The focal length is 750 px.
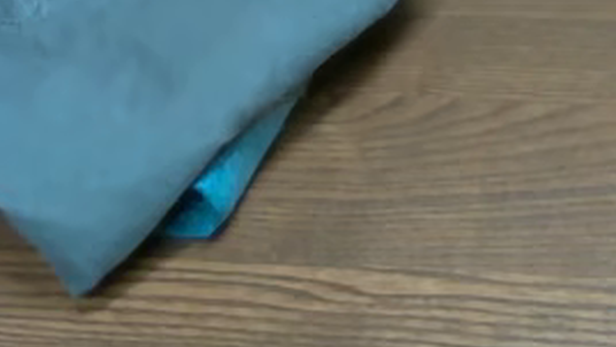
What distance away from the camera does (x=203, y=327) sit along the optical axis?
0.299 m

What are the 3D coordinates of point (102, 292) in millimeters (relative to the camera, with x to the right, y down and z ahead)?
(-78, 47, 319)

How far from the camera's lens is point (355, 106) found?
393 millimetres

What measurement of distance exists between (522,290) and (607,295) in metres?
0.034

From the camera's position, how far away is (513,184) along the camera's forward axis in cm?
33.6

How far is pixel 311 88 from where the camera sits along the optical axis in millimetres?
408

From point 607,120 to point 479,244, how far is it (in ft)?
0.367

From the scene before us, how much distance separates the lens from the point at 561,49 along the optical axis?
0.414 meters

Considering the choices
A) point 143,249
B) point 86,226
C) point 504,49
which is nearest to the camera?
point 86,226

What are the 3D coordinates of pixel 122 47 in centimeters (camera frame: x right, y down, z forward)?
(-7.5, -5.3, 33.0)

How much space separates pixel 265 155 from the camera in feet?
1.217

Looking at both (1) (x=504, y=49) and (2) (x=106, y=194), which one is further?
(1) (x=504, y=49)

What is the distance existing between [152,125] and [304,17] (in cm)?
8.9

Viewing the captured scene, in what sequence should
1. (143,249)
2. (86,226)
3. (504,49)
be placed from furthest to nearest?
(504,49) → (143,249) → (86,226)

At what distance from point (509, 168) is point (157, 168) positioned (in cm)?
15.7

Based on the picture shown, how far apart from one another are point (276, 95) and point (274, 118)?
2.2 cm

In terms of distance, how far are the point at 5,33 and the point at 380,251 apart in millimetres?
180

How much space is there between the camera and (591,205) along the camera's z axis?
0.320 metres

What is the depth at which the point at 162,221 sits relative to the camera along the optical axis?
332 millimetres

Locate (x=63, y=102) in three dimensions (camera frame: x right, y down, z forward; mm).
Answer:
(-90, -28, 306)

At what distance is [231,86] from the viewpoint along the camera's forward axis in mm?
316

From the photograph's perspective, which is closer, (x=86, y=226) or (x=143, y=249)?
(x=86, y=226)

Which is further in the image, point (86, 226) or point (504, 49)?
point (504, 49)
